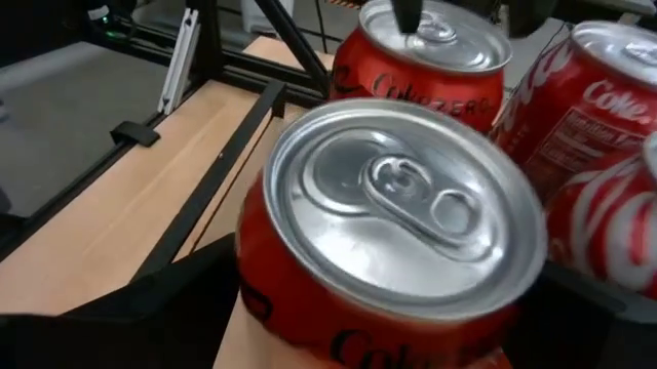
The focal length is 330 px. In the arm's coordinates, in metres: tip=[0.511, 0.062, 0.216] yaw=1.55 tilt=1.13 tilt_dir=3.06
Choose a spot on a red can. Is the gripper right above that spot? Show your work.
Red can: at (580, 114)
Going straight down, the gripper lands at: (358, 242)
Error right in the picture ≈ 0.078 m
Error up in the picture ≈ 0.040 m
Picture right, in the arm's axes = (cos(yaw), sin(yaw)) = (cos(1.55), sin(1.55)) = (0.021, 1.000)
Picture up, in the arm's axes = (-sin(yaw), cos(yaw)) = (-1.000, 0.021)
Move = error right × picture right + error up × picture up = 0.078 × (0.021, 1.000) + 0.040 × (-1.000, 0.021) = (-0.038, 0.079) m
Target = tip + move = (0.511, 0.062) + (-0.038, 0.079) = (0.473, 0.141) m
Distance to move = √((-0.038)² + 0.079²) = 0.088 m
Lined up (within 0.02 m)? 0.088 ≥ 0.02, so no
